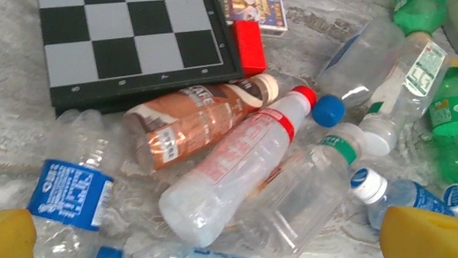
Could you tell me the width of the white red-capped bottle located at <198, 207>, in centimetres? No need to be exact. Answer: 5 centimetres
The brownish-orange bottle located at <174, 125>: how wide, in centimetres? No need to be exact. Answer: 6 centimetres
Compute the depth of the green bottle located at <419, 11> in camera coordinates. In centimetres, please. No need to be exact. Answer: 46 centimetres
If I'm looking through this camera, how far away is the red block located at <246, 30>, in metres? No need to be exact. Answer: 0.38 metres
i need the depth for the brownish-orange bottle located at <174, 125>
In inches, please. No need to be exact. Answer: 11 inches
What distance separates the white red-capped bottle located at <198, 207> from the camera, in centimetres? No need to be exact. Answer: 26 centimetres
